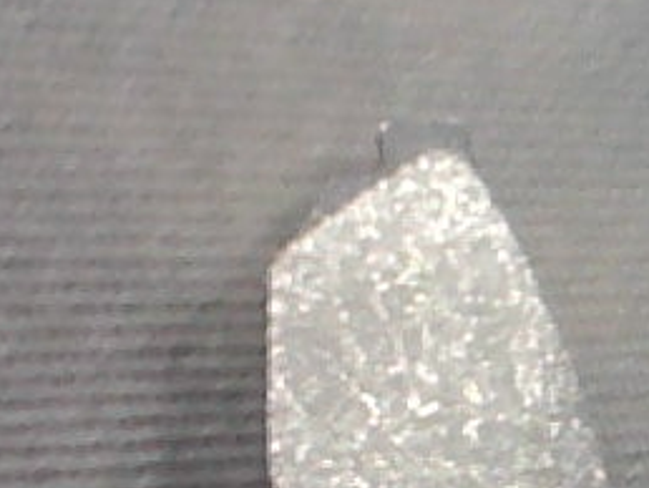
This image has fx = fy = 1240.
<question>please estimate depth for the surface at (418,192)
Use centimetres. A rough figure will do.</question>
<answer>13 cm</answer>
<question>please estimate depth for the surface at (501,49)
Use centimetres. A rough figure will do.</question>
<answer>16 cm</answer>
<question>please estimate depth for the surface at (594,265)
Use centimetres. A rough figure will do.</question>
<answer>15 cm</answer>
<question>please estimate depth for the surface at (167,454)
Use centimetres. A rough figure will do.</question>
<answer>13 cm</answer>
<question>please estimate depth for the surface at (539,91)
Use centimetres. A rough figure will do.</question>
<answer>15 cm</answer>
